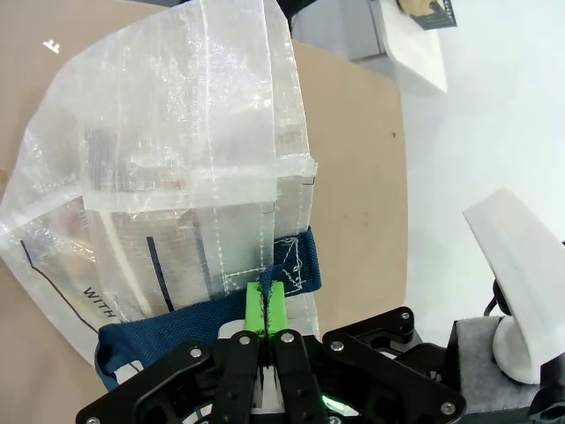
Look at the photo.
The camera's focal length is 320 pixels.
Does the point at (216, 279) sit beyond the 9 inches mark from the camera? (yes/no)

No

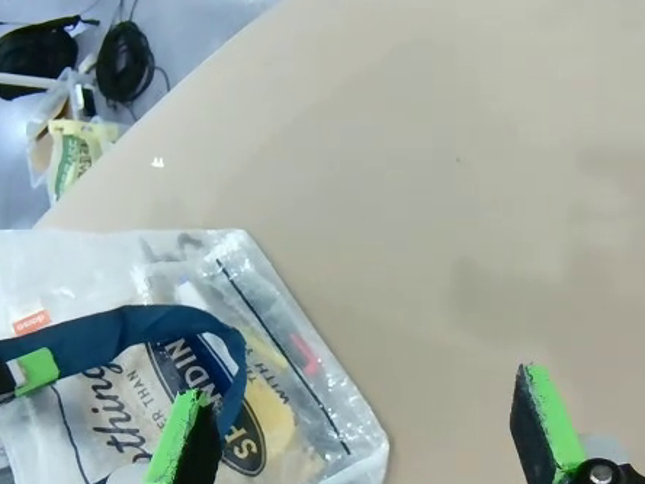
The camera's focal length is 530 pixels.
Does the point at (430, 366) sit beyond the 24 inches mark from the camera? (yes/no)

No

